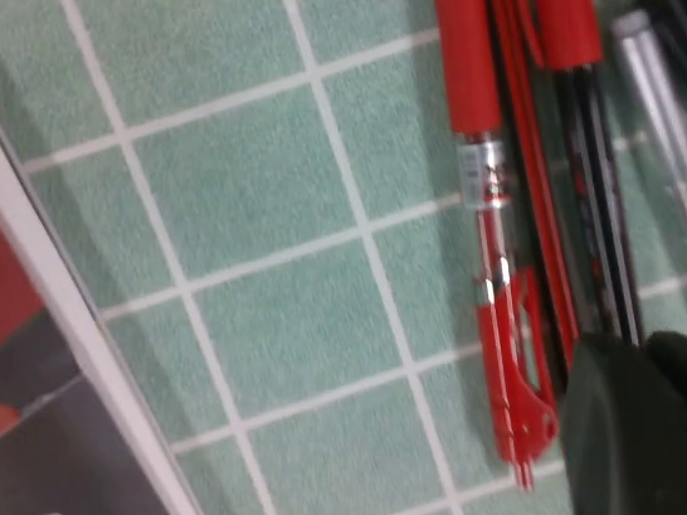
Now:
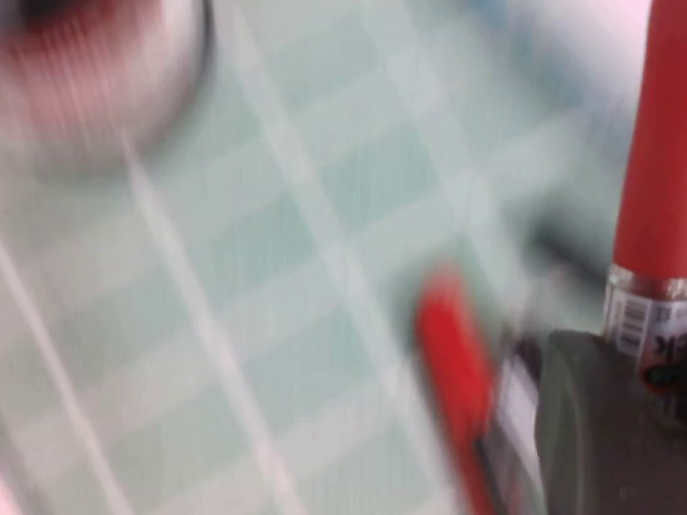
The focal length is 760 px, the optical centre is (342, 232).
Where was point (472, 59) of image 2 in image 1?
out of view
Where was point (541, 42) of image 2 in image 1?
out of view
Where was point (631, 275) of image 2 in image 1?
moved
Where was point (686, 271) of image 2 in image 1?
moved
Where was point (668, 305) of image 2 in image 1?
moved
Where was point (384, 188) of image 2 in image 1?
out of view
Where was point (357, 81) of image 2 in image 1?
out of view
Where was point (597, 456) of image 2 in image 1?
on the gripper
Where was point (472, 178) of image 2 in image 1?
out of view
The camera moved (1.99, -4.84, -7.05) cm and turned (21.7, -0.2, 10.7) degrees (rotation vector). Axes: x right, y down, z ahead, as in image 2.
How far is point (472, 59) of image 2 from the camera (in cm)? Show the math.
Match in image 1: out of view, so can't triangulate
Estimated depth ~ 27.8 cm
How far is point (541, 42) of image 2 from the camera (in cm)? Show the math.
Match in image 1: out of view, so can't triangulate
Estimated depth ~ 28.1 cm
